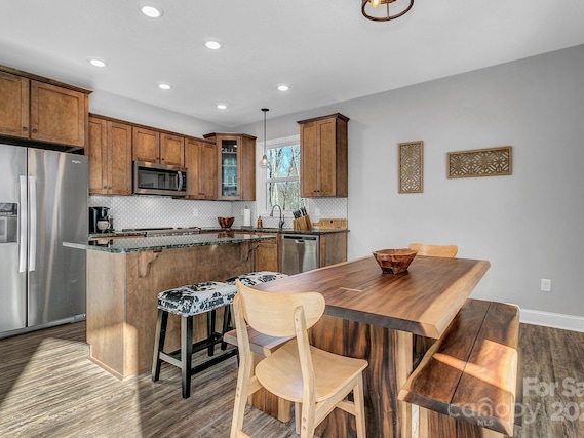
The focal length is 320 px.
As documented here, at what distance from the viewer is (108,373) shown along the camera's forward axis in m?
2.35

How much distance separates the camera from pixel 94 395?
2.06 metres

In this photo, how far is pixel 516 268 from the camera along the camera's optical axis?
3303 millimetres

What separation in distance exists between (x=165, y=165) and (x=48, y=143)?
1364 millimetres

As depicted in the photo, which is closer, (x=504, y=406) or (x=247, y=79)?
(x=504, y=406)

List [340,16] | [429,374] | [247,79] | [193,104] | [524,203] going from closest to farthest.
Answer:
[429,374] → [340,16] → [524,203] → [247,79] → [193,104]

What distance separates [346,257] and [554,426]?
2.98 meters

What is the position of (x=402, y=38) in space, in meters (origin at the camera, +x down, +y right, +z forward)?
(-1.67, 1.03, 2.94)

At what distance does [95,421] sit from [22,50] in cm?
349

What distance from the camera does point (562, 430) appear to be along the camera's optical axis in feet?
5.49

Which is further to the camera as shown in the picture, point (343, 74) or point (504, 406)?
point (343, 74)

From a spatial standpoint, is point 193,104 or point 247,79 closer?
point 247,79

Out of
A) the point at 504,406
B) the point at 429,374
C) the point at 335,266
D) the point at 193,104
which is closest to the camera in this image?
the point at 504,406

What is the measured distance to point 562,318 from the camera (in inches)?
121

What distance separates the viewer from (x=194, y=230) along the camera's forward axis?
5.05 metres

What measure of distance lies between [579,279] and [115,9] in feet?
15.6

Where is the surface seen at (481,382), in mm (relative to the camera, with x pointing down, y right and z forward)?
(619, 721, 1194)

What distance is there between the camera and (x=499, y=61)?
3344mm

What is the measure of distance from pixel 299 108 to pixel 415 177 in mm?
2103

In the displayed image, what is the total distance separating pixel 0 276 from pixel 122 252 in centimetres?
190

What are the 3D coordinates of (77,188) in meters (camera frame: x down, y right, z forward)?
(-0.34, -2.34, 3.57)

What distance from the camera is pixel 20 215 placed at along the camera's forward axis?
3.18 m

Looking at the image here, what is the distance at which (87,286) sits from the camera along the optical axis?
8.46 feet
